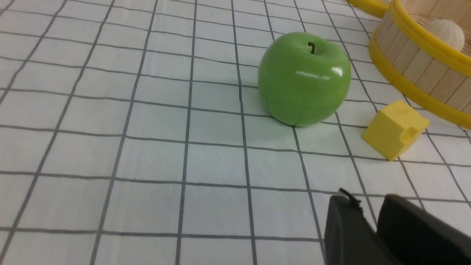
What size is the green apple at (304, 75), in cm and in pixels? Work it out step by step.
Actual span ≈ 7.7 cm
Edges: (288, 124), (317, 36)
Apparent span = √((317 − 288)² + (124 − 36)²) = 93 px
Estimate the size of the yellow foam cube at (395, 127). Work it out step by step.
Actual span ≈ 4.8 cm
Edges: (377, 150), (412, 108)
Apparent span = √((412 − 377)² + (150 − 108)²) = 55 px
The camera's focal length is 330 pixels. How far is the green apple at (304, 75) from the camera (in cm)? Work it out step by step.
Depth = focal length × actual span ÷ apparent span = 330 × 7.7 ÷ 93 = 27.3 cm
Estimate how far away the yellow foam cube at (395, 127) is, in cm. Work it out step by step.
Depth = focal length × actual span ÷ apparent span = 330 × 4.8 ÷ 55 = 28.8 cm
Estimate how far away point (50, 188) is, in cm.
20.9
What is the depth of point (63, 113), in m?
0.253
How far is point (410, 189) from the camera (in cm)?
27.4
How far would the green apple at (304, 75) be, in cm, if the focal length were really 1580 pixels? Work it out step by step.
Depth = focal length × actual span ÷ apparent span = 1580 × 7.7 ÷ 93 = 130.8 cm
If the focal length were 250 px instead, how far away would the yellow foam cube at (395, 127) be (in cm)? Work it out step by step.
Depth = focal length × actual span ÷ apparent span = 250 × 4.8 ÷ 55 = 21.8 cm
